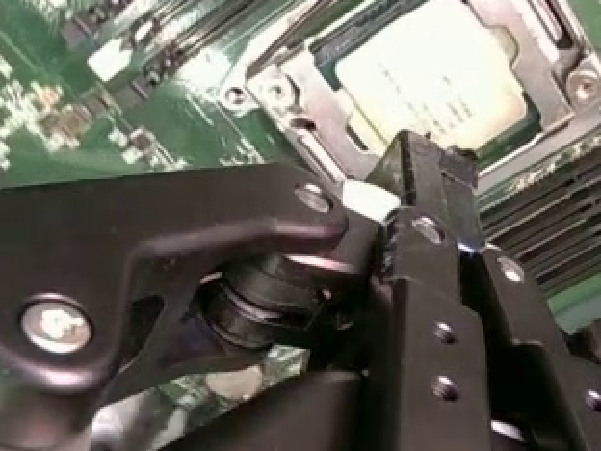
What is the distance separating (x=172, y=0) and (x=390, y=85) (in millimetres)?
61

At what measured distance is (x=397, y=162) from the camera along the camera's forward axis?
0.152 metres

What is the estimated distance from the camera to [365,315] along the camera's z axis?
106 mm

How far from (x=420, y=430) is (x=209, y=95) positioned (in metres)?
0.160

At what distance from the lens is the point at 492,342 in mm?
108

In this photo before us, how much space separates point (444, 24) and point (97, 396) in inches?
5.84

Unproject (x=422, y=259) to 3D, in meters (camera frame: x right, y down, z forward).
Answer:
(0.018, 0.005, 0.113)

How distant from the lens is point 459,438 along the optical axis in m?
0.076

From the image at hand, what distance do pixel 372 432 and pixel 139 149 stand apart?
0.169 meters

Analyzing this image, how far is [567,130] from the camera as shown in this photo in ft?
0.688

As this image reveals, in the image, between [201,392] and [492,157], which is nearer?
[492,157]

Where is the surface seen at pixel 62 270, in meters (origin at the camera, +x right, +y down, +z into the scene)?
(-0.024, 0.005, 0.080)

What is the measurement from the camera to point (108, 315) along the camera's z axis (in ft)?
0.255

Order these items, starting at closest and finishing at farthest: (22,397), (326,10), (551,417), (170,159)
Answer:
(22,397) < (551,417) < (326,10) < (170,159)

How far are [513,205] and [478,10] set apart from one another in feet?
0.203

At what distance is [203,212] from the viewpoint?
0.325ft

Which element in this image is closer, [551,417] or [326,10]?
[551,417]

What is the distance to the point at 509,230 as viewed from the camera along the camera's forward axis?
0.228 metres

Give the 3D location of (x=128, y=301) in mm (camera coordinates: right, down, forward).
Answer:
(-18, 8, 82)

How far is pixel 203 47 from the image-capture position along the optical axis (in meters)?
0.209

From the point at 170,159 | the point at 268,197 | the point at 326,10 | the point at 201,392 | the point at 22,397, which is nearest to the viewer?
the point at 22,397

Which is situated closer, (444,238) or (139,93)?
(444,238)

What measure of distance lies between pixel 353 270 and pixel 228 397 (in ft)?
0.564
